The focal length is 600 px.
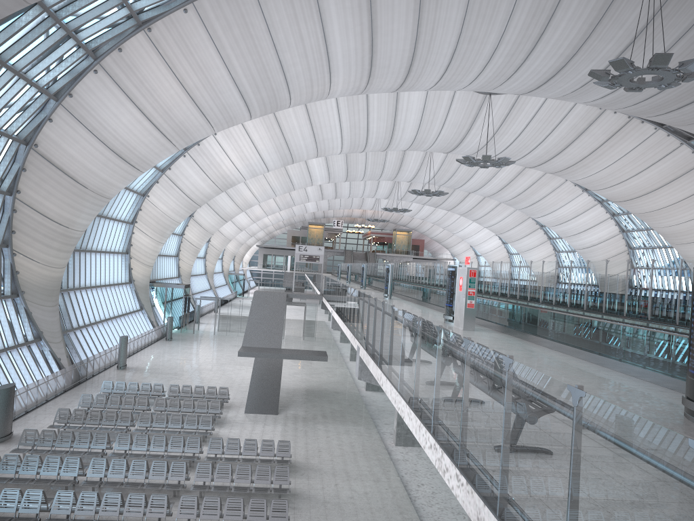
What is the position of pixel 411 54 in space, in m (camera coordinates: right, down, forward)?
(2.98, -9.56, 27.95)

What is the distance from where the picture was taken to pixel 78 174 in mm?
26915

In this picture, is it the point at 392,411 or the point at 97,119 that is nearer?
the point at 97,119

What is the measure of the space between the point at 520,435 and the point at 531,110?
43.0m

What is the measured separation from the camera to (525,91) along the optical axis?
33.6 meters

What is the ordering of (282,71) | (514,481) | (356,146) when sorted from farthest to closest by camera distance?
(356,146), (282,71), (514,481)

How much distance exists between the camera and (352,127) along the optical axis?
44665mm

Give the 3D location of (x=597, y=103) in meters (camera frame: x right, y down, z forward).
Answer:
(14.37, -9.00, 34.49)

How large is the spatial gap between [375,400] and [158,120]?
1701 cm

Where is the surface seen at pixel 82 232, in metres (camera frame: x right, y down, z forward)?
(-13.27, -1.41, 30.15)

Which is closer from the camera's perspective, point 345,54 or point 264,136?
point 345,54

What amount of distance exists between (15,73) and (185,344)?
2741 centimetres

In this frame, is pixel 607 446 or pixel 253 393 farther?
pixel 253 393

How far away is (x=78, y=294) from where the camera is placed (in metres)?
34.9

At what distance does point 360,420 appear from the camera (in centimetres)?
2598

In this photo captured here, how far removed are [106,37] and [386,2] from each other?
437 inches

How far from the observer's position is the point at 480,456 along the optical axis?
4.36 metres

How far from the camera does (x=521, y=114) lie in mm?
43702

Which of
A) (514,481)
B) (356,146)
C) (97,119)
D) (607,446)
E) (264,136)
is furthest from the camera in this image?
(356,146)

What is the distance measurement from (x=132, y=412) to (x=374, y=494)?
35.0 feet

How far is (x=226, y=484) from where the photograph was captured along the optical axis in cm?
1750

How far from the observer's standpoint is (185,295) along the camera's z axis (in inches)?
2038

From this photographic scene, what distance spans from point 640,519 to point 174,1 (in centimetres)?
2409
